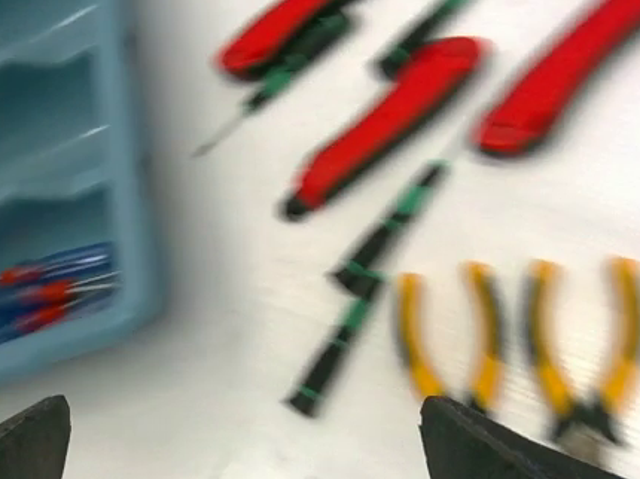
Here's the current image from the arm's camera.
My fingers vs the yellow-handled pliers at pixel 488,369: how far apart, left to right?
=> 13.2 cm right, more or less.
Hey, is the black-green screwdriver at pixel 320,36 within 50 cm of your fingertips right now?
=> yes
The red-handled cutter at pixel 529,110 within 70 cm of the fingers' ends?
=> yes
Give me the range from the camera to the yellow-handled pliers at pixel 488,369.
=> The depth is 31.6 cm.
